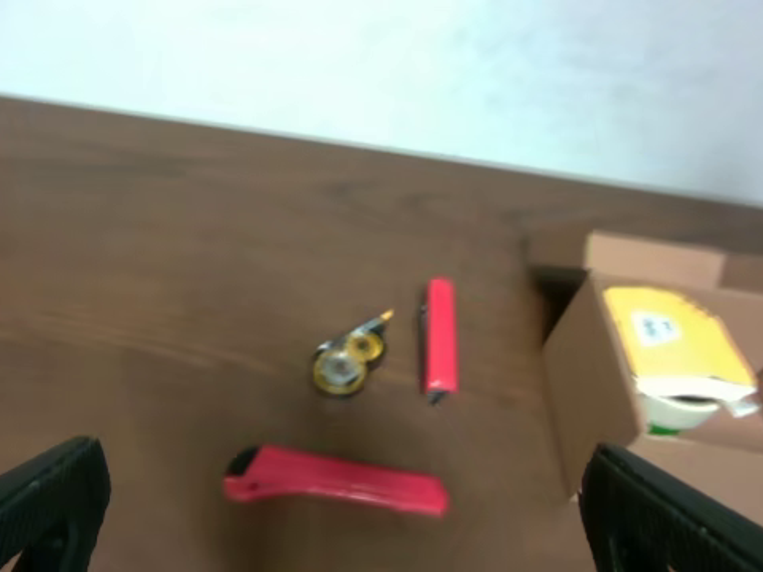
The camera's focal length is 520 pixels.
What's the distance between the gripper's fingertips and the box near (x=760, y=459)?
Answer:
Around 31.2 cm
